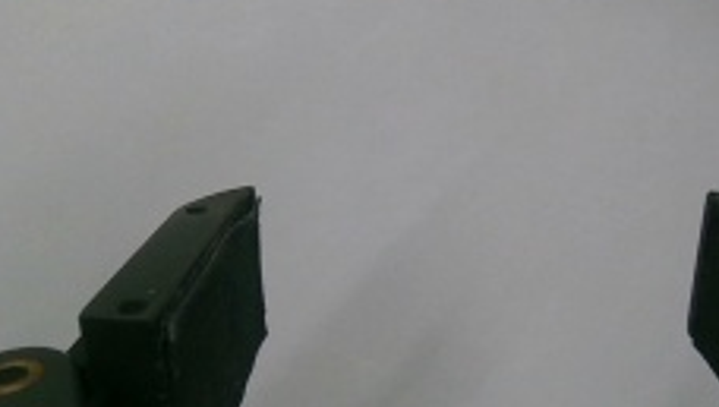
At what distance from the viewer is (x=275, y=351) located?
6.69 inches

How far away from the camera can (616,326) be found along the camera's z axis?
0.18 m

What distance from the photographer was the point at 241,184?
0.643 feet

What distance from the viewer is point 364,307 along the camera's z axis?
0.18m

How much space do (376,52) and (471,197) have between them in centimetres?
6.1

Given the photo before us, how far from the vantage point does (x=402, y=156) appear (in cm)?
20.4

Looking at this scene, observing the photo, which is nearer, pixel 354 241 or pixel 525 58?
pixel 354 241

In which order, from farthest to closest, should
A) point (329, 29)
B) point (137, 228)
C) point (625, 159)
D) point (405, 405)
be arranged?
point (329, 29)
point (625, 159)
point (137, 228)
point (405, 405)

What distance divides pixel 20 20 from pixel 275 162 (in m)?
0.10

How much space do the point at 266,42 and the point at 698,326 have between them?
16.3 cm

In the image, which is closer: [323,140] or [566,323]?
[566,323]

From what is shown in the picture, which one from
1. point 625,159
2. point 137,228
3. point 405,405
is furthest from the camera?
point 625,159

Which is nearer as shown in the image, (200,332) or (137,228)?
(200,332)

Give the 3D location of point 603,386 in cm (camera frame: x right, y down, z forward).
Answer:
(6.3, 4.7, 16.9)

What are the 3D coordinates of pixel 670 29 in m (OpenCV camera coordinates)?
(0.111, -0.062, 0.239)

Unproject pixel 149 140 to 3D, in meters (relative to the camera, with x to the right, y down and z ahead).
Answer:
(-0.060, -0.018, 0.202)

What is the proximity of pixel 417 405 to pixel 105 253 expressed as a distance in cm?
8.9

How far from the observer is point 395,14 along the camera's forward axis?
236mm

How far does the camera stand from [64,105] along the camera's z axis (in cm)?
20.7

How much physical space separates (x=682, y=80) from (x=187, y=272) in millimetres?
203

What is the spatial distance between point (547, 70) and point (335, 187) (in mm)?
85

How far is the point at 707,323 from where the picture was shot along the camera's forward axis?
0.327 ft

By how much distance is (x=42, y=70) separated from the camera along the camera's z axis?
214mm
